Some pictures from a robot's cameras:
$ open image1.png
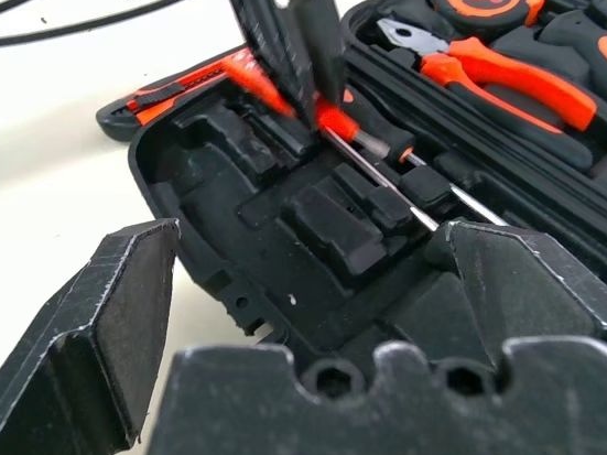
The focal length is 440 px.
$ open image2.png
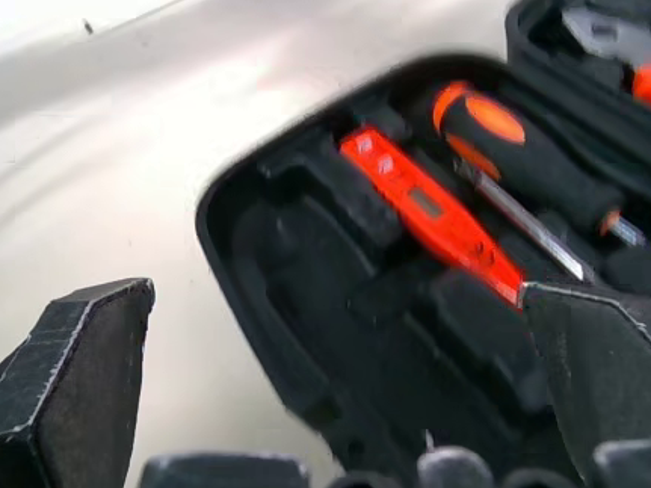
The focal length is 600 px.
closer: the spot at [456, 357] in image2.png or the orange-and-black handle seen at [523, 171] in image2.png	spot at [456, 357] in image2.png
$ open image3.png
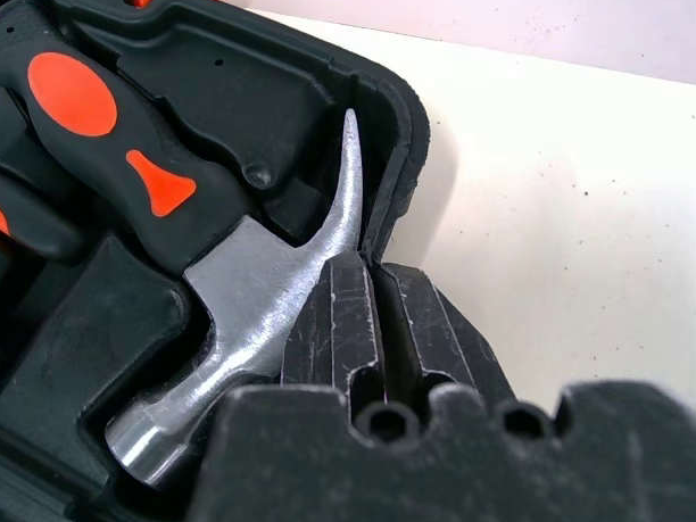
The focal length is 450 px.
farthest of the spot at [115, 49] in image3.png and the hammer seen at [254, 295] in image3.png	spot at [115, 49] in image3.png
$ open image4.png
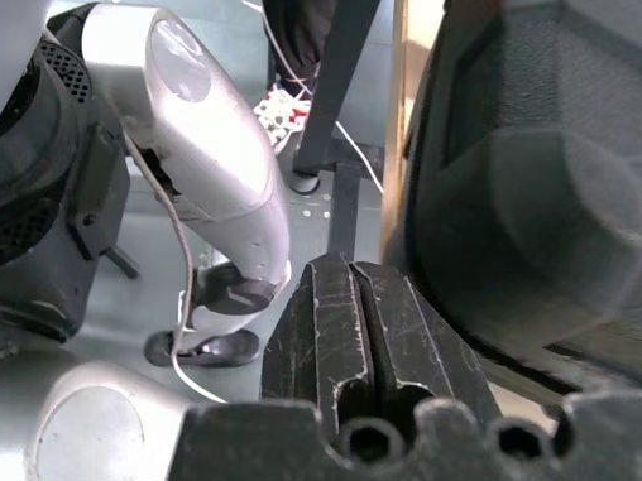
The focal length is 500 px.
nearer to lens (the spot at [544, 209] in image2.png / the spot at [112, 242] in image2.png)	spot at [544, 209] in image2.png
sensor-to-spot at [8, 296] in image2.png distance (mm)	247
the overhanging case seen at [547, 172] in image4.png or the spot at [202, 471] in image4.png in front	spot at [202, 471] in image4.png
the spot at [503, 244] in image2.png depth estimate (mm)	200
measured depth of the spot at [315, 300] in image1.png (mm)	191
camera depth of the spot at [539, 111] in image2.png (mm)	228
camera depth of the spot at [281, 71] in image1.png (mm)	178
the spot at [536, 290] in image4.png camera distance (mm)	97
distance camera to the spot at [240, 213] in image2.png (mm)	232
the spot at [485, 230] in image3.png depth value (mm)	151
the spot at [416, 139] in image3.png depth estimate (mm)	118
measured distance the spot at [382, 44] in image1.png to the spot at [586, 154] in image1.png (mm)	134
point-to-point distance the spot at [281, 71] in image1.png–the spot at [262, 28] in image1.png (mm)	18
